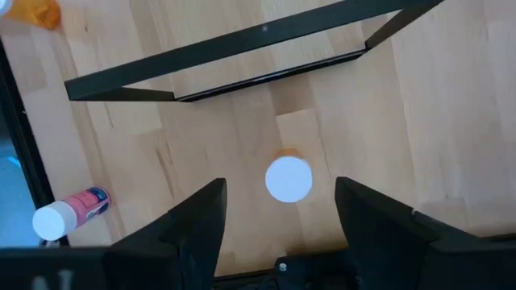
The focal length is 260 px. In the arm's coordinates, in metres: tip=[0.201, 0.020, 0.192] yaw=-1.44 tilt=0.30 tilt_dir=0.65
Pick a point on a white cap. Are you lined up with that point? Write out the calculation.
White cap: pixel (68, 213)
Spot straight below the gripper: (293, 142)
Error right in the picture ~ -0.244 m
Error up in the picture ~ -0.076 m
Picture right, in the arm's axes = (cos(yaw), sin(yaw)) = (cos(-1.44), sin(-1.44)) = (0.130, -0.991)
Picture up, in the arm's axes = (-sin(yaw), cos(yaw)) = (0.991, 0.130)
Move = error right * picture right + error up * picture up = -0.244 * (0.130, -0.991) + (-0.076) * (0.991, 0.130) = (-0.107, 0.232) m
New position = tip + move = (0.201, 0.020) + (-0.107, 0.232) = (0.094, 0.252) m
Length of the move = sqrt((-0.107)**2 + 0.232**2) = 0.255 m
Lined up (within 0.02 m)? 0.255 >= 0.02, so no
